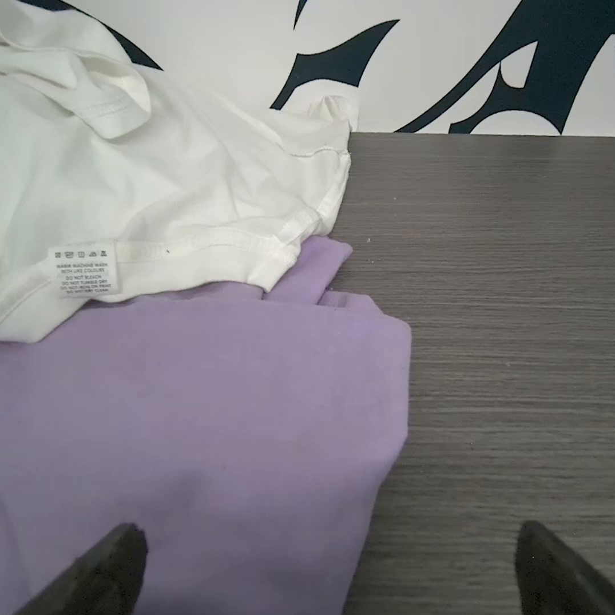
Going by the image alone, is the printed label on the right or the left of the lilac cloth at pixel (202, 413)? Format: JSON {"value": "left"}
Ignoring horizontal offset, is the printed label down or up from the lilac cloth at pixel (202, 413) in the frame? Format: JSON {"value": "up"}
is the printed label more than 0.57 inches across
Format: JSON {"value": true}
